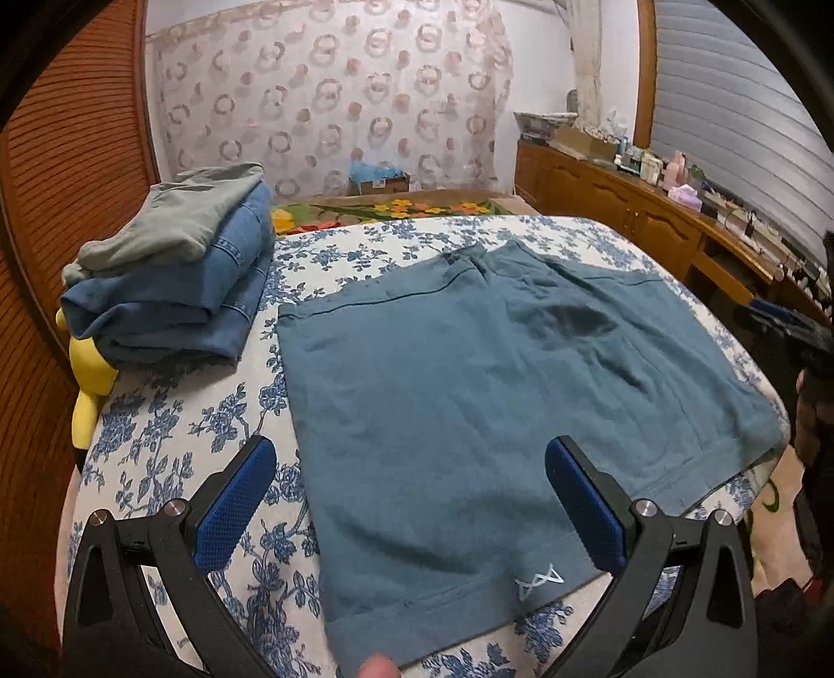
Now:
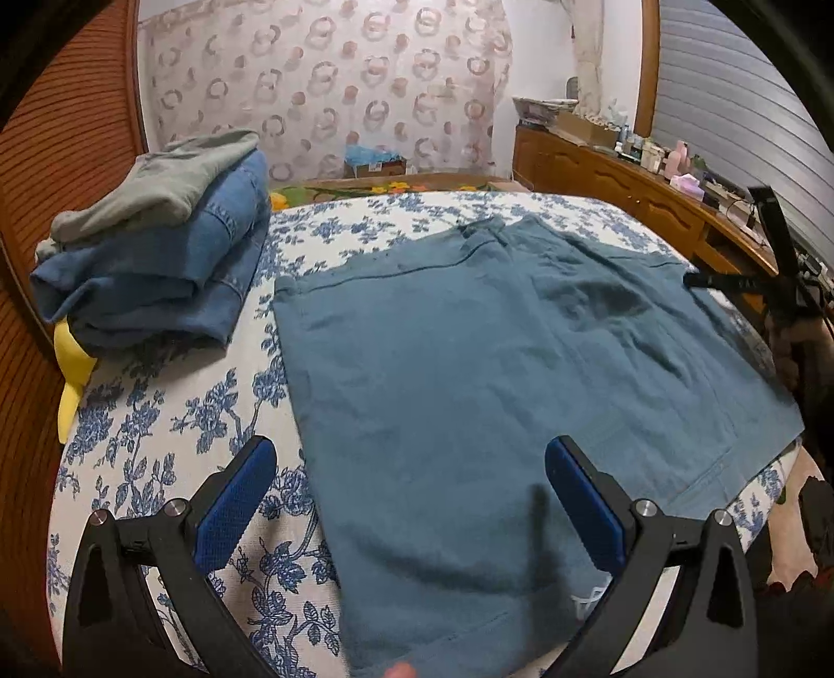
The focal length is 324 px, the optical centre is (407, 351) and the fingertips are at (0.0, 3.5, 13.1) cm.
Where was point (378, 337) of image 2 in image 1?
[365, 357]
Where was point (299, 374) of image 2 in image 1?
[298, 388]
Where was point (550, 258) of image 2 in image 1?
[526, 283]
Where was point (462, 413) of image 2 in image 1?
[431, 421]
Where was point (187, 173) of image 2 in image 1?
[201, 215]
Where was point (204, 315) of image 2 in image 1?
[217, 336]
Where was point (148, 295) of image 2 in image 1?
[168, 320]
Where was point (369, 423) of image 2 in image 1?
[356, 429]
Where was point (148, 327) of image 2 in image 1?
[168, 346]
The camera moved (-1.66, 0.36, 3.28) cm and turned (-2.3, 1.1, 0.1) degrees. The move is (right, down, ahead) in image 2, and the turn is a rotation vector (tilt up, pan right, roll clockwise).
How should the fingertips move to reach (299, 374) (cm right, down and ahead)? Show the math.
Match in image 1: (298, 388)
Lens distortion: small
Corrected for the turn = (298, 388) rotated by (2.3, -1.1, -0.1) degrees = (292, 375)
Shift in x = 292 - 299 = -7 px, too small to triangulate
Depth ≈ 16.7 cm
Right of the camera ≈ -5.8 cm
Down from the camera ≈ 1.2 cm
From the fingertips = (right, down, depth) - fingertips = (-5.8, 1.2, 16.7) - (0.0, 3.5, 13.1) = (-5.8, -2.3, 3.6) cm
Is that point where the fingertips would close? no
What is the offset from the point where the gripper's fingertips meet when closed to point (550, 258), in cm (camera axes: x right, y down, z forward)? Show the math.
Match in image 1: (526, 283)
Lens distortion: too large to triangulate
Depth ≈ 25.3 cm
Right of the camera ≈ 12.3 cm
Down from the camera ≈ -8.0 cm
From the fingertips = (right, down, depth) - fingertips = (12.3, -8.0, 25.3) - (0.0, 3.5, 13.1) = (12.3, -11.5, 12.2) cm
Is that point where the fingertips would close? no
